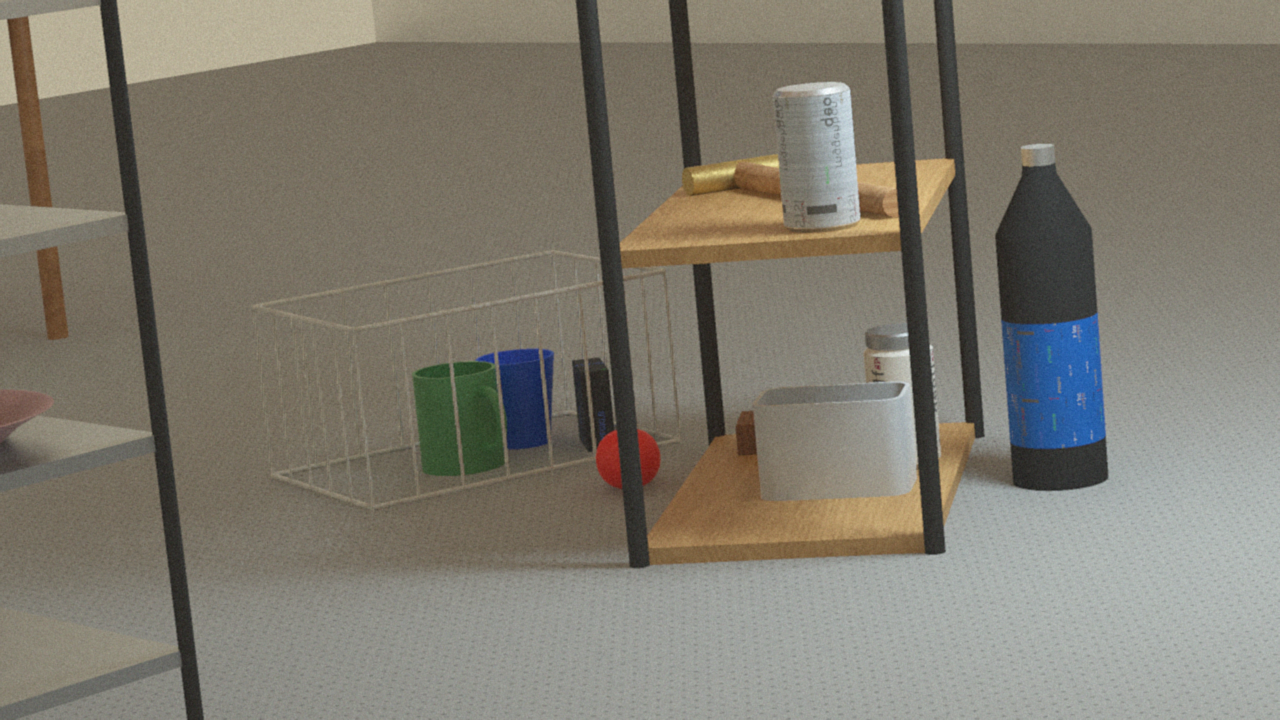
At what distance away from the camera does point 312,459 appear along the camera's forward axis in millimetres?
3463

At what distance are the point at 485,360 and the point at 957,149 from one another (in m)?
0.56

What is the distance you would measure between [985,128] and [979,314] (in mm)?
1747

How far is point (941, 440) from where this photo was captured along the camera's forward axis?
3.20 meters

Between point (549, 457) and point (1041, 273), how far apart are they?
0.62 meters

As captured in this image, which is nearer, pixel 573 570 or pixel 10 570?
pixel 573 570

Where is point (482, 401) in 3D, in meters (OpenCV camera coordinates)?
(-0.158, 0.041, 3.316)

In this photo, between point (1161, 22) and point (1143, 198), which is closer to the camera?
point (1143, 198)

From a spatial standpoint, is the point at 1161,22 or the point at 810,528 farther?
the point at 1161,22

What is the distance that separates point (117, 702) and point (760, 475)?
2.241 ft

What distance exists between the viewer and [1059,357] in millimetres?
2997

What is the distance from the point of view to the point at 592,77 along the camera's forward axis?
280.5cm

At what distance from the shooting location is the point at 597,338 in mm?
4005

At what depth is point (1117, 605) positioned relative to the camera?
2626mm

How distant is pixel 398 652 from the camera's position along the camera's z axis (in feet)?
8.81

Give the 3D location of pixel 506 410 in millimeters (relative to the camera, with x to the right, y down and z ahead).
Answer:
(-137, 52, 3406)

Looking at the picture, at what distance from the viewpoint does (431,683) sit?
101.87 inches

